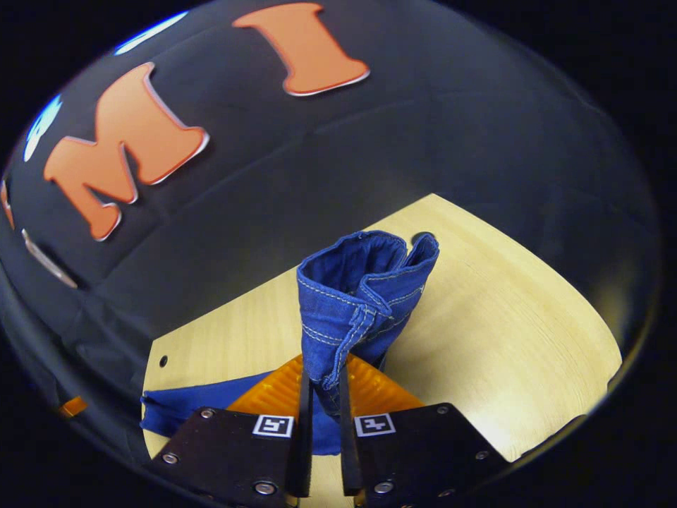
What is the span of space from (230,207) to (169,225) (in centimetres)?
13.8

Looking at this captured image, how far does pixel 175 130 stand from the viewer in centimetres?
24.3

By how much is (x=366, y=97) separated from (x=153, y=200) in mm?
455

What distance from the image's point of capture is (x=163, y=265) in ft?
1.325

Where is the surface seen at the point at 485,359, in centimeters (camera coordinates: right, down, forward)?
(20.1, 15.5, 22.2)

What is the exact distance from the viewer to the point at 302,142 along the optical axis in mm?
352

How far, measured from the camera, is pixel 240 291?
541 millimetres

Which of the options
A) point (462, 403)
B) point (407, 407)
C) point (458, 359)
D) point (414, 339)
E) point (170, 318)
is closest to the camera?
point (407, 407)

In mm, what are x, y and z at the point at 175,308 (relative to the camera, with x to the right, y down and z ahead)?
(-461, 176, 504)

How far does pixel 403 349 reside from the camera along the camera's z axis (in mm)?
291

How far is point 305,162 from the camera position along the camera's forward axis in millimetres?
381

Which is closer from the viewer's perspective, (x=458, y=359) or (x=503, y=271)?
(x=458, y=359)

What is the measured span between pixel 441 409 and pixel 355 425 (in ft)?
0.117

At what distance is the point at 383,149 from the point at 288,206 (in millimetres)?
237

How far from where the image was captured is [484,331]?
25.3cm

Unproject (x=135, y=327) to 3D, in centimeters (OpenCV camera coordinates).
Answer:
(-68.7, 28.4, 48.9)

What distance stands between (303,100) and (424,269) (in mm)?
367

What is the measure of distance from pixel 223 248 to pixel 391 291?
428 millimetres

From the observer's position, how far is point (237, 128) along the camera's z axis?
0.292 m

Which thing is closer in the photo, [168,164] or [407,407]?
[407,407]

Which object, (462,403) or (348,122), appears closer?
(462,403)

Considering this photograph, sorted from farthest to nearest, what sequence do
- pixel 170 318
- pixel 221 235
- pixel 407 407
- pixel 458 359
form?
pixel 170 318 > pixel 221 235 > pixel 458 359 > pixel 407 407

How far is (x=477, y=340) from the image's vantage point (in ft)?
0.818
